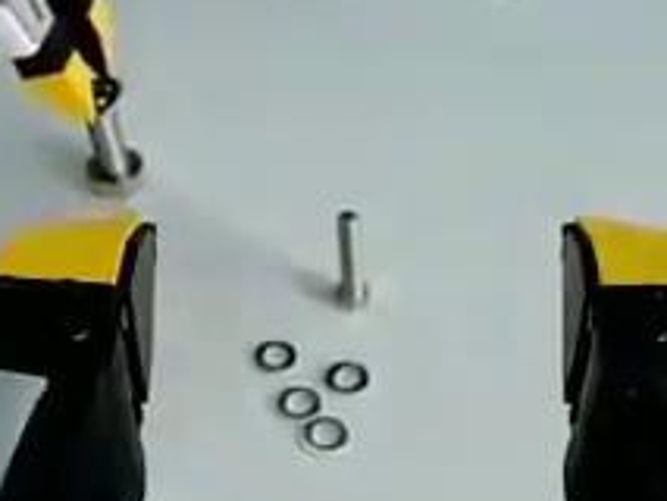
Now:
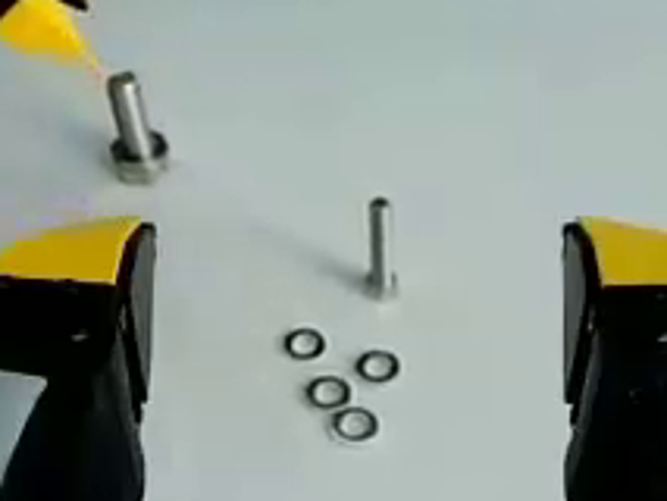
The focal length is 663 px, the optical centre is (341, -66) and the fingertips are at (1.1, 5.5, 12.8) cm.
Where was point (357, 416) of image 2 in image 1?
[327, 426]
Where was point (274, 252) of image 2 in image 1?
[246, 263]
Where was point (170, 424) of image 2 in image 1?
[160, 430]
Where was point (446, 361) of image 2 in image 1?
[417, 371]
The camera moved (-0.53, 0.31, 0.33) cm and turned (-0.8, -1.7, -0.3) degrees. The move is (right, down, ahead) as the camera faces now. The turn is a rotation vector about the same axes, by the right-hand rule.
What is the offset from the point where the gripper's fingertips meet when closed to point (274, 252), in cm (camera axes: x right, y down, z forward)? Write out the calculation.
Same point in image 1: (246, 263)
Lens distortion: too large to triangulate
Estimated depth ≈ 31.5 cm
Right of the camera ≈ -3.5 cm
Down from the camera ≈ 16.5 cm
From the fingertips = (right, down, depth) - fingertips = (-3.5, 16.5, 31.5) - (1.1, 5.5, 12.8) = (-4.6, 11.0, 18.7) cm
Between the fingers? no
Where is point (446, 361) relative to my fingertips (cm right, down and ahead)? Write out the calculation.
Same point in image 1: (417, 371)
Lens distortion: too large to triangulate
Estimated depth ≈ 24.6 cm
Right of the camera ≈ 4.6 cm
Down from the camera ≈ 18.9 cm
From the fingertips = (right, down, depth) - fingertips = (4.6, 18.9, 24.6) - (1.1, 5.5, 12.8) = (3.5, 13.4, 11.8) cm
Between the fingers? no
